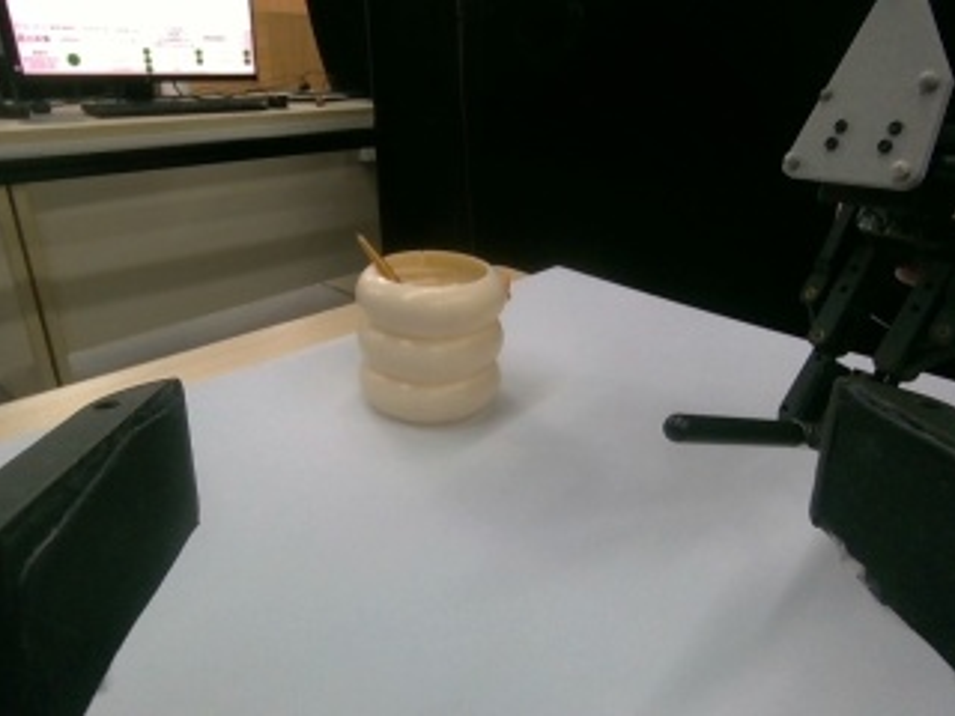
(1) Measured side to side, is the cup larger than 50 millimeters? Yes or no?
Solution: Yes
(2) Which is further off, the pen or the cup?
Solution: The cup
